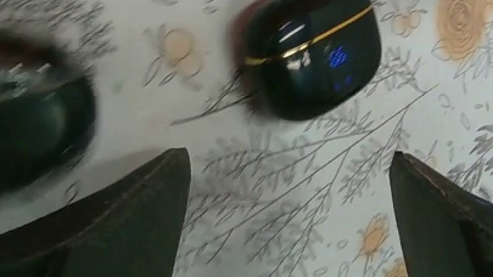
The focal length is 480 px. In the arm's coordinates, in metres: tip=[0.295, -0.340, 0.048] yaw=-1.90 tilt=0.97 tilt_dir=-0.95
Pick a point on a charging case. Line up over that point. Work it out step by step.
Charging case: at (312, 43)
Where the gripper would land: (238, 146)
Error right in the image ≈ 0.012 m
Error up in the image ≈ 0.037 m
Image right, in the arm's axes = (cos(yaw), sin(yaw)) = (cos(-1.90), sin(-1.90)) = (-0.323, -0.946)
Image up, in the arm's axes = (-sin(yaw), cos(yaw)) = (0.946, -0.323)
Move = error right · image right + error up · image up = 0.012 · (-0.323, -0.946) + 0.037 · (0.946, -0.323) = (0.031, -0.023) m
Target = tip + move = (0.295, -0.340) + (0.031, -0.023) = (0.326, -0.363) m
Distance to move = √(0.031² + (-0.023)²) = 0.039 m
Lined up already (within 0.02 m)? 0.039 ≥ 0.02, so no
